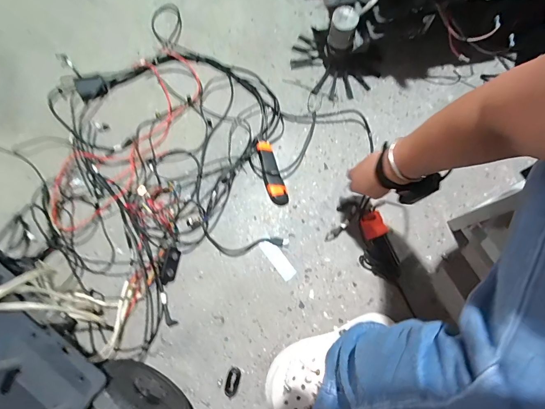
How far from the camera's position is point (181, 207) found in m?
0.706

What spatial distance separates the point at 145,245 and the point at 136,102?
13.53 inches

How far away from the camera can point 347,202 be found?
712 millimetres

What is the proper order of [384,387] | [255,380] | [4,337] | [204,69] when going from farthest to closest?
[204,69], [255,380], [4,337], [384,387]

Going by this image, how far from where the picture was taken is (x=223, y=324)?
0.656 m

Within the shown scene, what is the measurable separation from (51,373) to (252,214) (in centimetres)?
42.4

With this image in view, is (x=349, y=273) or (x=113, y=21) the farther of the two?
(x=113, y=21)

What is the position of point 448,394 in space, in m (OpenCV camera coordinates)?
(0.129, 0.139, 0.237)

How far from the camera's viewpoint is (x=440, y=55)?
787 millimetres

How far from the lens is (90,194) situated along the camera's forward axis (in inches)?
28.33

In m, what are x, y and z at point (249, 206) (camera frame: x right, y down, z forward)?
(-0.050, 0.004, 0.722)

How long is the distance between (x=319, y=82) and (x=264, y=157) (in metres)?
0.237

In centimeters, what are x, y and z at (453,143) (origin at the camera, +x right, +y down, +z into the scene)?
(19.8, -6.6, 35.2)

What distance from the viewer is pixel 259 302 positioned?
668 mm

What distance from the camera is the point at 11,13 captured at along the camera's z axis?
32.59 inches

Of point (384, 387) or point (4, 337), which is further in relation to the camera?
point (4, 337)

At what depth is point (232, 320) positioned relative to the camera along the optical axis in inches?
25.90

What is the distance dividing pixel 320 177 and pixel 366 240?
17.4 centimetres

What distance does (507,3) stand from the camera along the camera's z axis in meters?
0.660

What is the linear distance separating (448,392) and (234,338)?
477 mm

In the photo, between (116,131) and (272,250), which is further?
(116,131)

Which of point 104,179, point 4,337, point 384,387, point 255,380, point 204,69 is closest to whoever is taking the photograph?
point 384,387

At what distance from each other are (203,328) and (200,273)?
108 mm
